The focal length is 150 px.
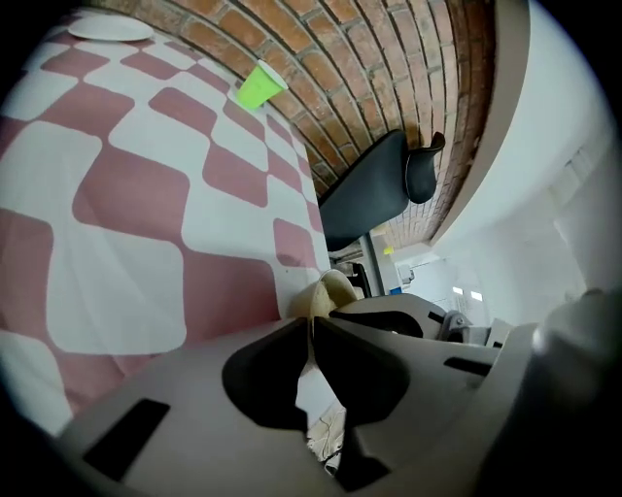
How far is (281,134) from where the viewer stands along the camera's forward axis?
28.0cm

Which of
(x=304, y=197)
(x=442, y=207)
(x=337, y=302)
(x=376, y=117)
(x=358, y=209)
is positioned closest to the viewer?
(x=337, y=302)

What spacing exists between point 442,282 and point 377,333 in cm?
372.4

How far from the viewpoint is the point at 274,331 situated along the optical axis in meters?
0.08

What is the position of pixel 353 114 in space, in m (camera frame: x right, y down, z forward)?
(0.124, -0.392, 0.333)

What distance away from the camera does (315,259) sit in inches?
9.33

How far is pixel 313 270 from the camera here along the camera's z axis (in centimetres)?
22.3

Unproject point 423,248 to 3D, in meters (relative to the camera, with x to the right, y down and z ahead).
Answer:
(1.850, 0.018, 2.085)

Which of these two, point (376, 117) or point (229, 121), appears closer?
point (229, 121)

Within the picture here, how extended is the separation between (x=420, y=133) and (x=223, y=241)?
2.282 feet

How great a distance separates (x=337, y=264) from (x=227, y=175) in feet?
6.82

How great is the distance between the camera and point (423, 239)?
1.94 metres

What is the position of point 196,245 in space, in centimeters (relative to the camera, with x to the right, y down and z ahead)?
(-8.9, -0.2, 9.8)

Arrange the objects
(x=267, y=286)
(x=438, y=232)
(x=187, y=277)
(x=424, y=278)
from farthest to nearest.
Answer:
(x=424, y=278) → (x=438, y=232) → (x=267, y=286) → (x=187, y=277)

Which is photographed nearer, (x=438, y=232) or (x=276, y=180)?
(x=276, y=180)

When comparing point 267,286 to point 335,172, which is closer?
point 267,286

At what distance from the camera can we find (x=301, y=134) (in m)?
0.39

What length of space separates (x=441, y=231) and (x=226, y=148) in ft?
6.83

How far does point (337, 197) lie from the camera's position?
0.43m

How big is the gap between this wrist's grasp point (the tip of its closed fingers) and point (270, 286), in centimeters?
6.4

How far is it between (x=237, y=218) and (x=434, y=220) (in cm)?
183.9

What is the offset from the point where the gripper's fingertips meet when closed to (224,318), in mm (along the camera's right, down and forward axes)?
(-75, 3, -10)

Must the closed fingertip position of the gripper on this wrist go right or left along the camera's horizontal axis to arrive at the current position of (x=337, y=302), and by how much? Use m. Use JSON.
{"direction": "right", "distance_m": 0.024}

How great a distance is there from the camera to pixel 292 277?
0.587 feet

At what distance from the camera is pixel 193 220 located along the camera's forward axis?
10.0cm

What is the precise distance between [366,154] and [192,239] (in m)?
0.40

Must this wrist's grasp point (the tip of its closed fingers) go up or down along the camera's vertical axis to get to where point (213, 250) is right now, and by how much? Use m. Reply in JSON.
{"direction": "up", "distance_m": 0.051}
